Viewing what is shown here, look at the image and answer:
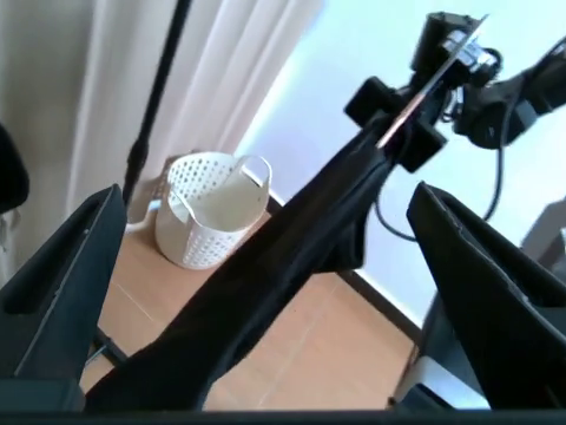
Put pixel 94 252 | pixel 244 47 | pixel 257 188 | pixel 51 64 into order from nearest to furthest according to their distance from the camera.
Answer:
pixel 94 252 < pixel 51 64 < pixel 244 47 < pixel 257 188

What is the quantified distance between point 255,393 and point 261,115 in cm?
105.4

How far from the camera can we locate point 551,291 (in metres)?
0.116

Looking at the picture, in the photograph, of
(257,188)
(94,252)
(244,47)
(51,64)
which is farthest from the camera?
(257,188)

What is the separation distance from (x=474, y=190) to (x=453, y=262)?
137.2 centimetres

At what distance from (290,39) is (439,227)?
4.184 feet

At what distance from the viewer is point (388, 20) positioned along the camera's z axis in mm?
1211

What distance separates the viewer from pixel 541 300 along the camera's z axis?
11.3cm

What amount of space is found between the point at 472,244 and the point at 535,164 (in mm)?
1352

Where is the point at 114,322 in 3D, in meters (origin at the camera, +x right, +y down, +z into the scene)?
(-0.552, 0.363, 1.203)

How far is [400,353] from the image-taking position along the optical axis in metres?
1.696

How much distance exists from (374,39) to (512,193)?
2.211 feet

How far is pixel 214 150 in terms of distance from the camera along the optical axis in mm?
1503

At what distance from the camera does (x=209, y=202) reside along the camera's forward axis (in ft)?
5.099

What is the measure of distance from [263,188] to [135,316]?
647mm

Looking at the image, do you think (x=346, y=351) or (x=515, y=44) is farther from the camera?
(x=346, y=351)

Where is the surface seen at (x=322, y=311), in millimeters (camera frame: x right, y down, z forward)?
(165, 422, 1666)

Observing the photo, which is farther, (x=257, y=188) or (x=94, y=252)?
(x=257, y=188)

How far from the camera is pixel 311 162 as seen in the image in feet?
5.207

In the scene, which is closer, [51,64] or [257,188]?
[51,64]

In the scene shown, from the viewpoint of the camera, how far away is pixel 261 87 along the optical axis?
1.401m

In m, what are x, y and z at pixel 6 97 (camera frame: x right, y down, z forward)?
(-0.454, -0.190, 0.580)

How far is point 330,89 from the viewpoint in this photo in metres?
1.391
